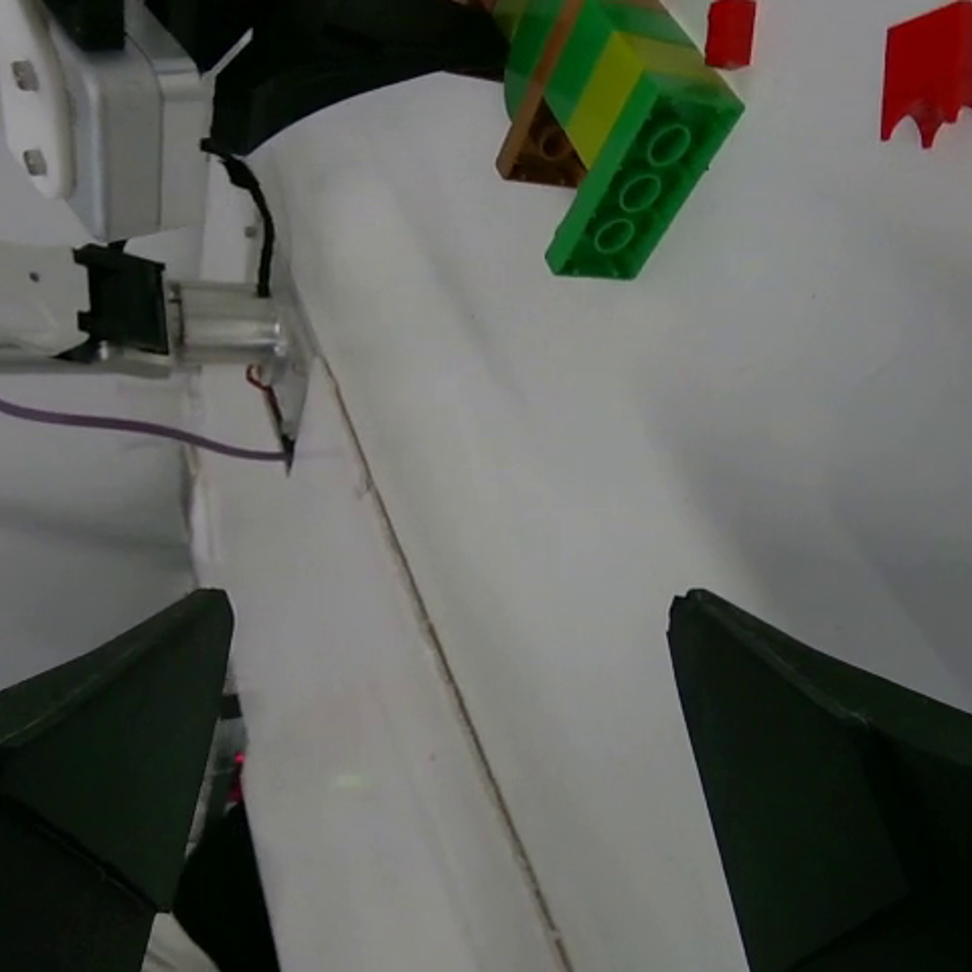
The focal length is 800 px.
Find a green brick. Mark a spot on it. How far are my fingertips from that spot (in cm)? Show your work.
Where the fingertips would meet: at (447, 611), depth: about 14.9 cm
Green brick: at (675, 122), depth: about 21.2 cm
Ahead = object depth - fingertip depth = 21.2 - 14.9 = 6.3 cm
Right of the fingertips: about 6.0 cm
Down from the fingertips: about -12.1 cm
Total distance = sqrt(ahead^2 + right^2 + down^2) = sqrt(6.3^2 + 6.0^2 + (-12.1)^2) = 14.9 cm
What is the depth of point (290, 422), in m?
0.625
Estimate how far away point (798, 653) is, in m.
0.109
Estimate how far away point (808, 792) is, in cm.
9.2
